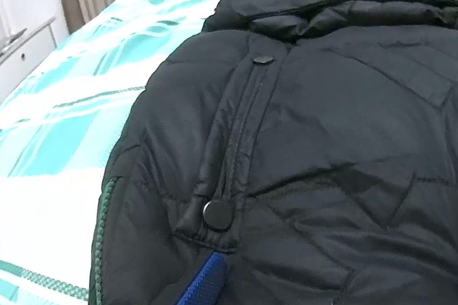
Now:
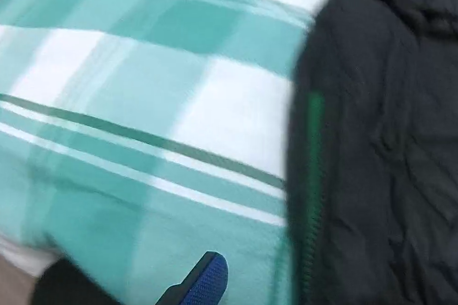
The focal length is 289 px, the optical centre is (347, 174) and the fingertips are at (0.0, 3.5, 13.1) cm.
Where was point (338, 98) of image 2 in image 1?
[124, 181]
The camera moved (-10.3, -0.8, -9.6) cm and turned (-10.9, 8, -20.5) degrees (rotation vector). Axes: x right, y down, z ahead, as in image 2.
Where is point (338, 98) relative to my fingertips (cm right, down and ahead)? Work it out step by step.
In image 1: (124, 181)
Lens distortion: too large to triangulate
Estimated depth ≈ 17.6 cm
Right of the camera = (x − centre x) × depth / focal length = (338 − 347) × 17.6 / 289 = -0.5 cm
Down from the camera = (y − centre y) × depth / focal length = (98 − 174) × 17.6 / 289 = -4.6 cm
Offset = (right, down, depth) − fingertips = (-0.5, -4.6, 17.6) − (0.0, 3.5, 13.1) = (-0.5, -8.1, 4.5) cm
Between the fingers? no
